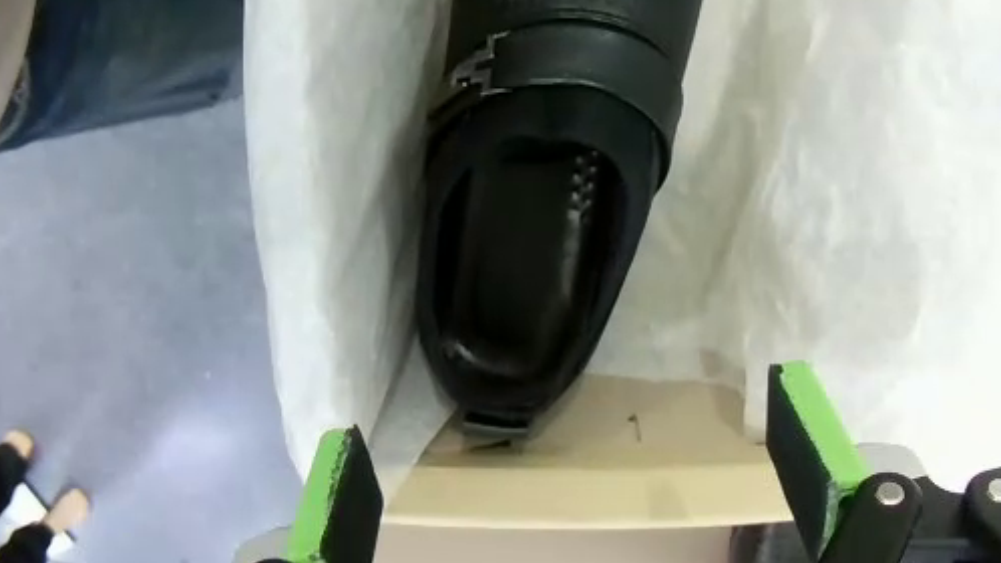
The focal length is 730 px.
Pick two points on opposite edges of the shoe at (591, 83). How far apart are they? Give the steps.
Actual span ~ 7.6 cm
Opposite edges: (447, 54), (682, 102)
Apparent span = sqrt((682 - 447)**2 + (102 - 54)**2) = 240 px
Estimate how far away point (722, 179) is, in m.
0.302
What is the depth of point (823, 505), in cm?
9.5
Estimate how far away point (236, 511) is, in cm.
158.1
